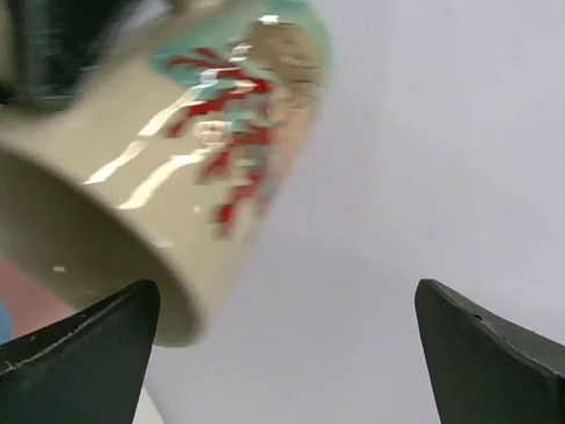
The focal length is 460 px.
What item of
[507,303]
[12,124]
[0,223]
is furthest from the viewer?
[507,303]

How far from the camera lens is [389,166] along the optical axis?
709 millimetres

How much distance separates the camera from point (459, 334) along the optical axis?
0.111 meters

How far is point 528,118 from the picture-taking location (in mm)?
712

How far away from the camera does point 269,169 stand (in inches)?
5.90

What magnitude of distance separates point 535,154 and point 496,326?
0.704 m

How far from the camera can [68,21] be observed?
106 millimetres

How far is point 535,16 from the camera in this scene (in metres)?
0.731

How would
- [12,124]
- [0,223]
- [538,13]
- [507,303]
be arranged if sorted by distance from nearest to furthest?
[12,124], [0,223], [507,303], [538,13]

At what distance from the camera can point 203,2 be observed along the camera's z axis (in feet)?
0.490

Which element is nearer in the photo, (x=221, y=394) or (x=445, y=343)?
(x=445, y=343)

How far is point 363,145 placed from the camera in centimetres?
71.5

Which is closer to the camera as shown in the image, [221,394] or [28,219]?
[28,219]

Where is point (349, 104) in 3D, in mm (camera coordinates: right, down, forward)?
(106, -169, 723)

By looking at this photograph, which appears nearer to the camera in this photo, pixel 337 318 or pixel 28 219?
pixel 28 219

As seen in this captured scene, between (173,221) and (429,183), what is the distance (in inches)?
25.22

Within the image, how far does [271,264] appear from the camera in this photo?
2.319 feet

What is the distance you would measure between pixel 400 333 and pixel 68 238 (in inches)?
23.78

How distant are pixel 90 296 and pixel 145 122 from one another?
78mm

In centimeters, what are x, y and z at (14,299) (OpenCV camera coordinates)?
(-18.1, 5.9, 31.1)

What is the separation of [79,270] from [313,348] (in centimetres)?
56.9

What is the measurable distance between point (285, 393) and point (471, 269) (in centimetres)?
33.9

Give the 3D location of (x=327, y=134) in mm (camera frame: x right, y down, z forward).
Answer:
(71, -120, 720)
